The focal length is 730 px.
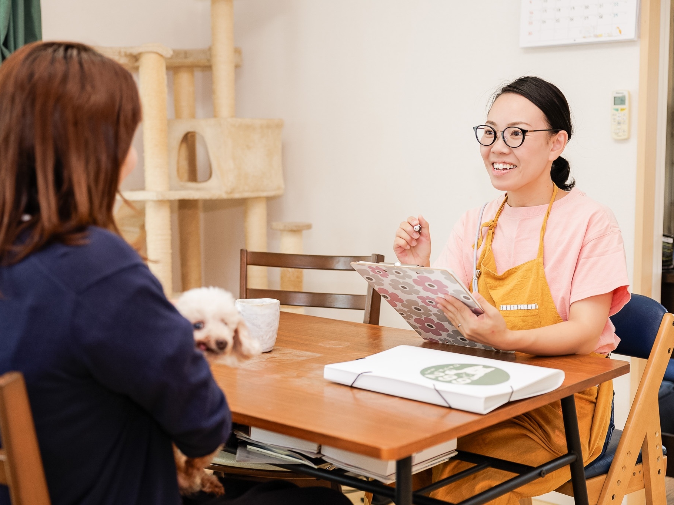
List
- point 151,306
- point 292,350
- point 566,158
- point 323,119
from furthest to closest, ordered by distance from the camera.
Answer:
1. point 323,119
2. point 566,158
3. point 292,350
4. point 151,306

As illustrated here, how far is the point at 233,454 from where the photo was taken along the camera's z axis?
1.57 m

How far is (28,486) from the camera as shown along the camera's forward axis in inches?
30.0

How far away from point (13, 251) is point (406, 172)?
2.17 meters

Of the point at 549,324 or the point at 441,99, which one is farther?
the point at 441,99

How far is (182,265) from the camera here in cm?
345

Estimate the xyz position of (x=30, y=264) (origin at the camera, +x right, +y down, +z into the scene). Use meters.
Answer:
(-0.33, 0.01, 0.77)

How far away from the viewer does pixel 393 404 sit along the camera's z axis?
104 centimetres

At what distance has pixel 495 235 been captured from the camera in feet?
5.47

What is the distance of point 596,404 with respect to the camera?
4.69 ft

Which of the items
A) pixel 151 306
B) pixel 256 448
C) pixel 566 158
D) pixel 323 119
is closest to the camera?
pixel 151 306

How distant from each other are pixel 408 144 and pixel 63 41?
6.71 ft

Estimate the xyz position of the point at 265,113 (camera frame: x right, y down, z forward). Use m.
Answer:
(-0.33, -0.64, 3.32)

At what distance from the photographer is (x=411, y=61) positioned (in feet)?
9.09

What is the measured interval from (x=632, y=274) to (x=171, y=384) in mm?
1838

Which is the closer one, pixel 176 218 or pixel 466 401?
pixel 466 401

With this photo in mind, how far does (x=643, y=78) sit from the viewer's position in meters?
2.22

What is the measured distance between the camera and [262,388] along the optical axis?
45.0 inches

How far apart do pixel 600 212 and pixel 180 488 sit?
3.31 ft

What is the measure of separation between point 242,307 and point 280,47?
211 cm

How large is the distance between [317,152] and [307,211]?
262 millimetres

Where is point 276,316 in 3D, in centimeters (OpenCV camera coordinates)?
(-12, 12, 140)

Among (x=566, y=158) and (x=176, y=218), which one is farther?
(x=176, y=218)
